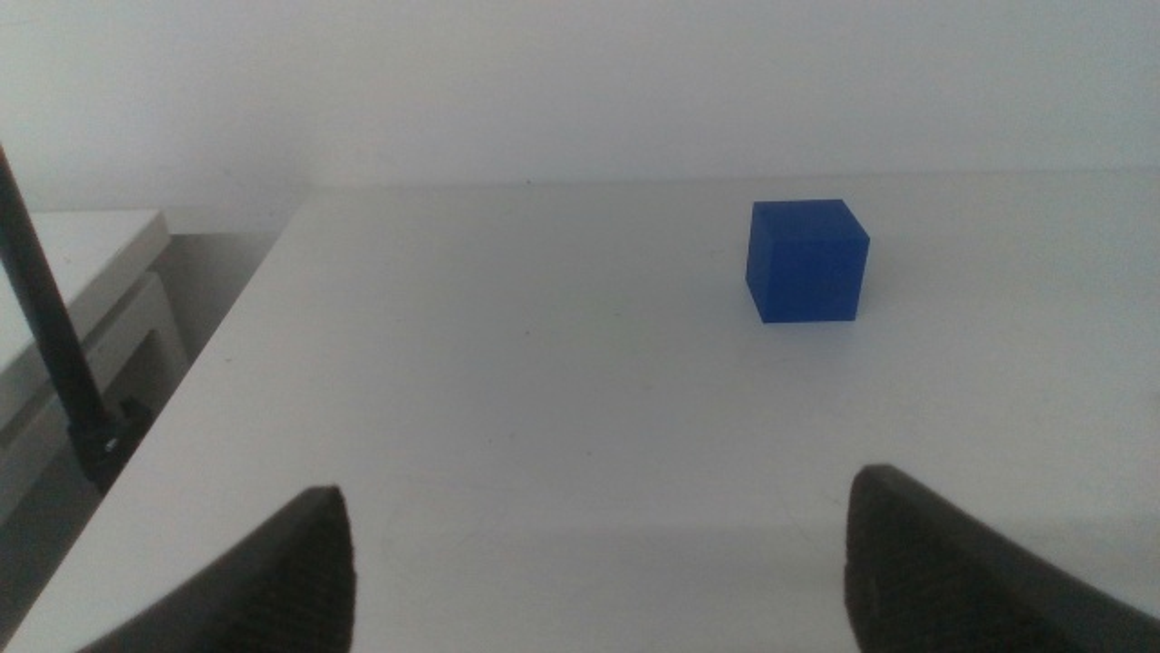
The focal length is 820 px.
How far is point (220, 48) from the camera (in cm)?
58.1
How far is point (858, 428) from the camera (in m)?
0.38
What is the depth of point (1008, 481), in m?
0.35
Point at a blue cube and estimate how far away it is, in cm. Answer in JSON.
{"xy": [807, 234], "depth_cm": 43.7}
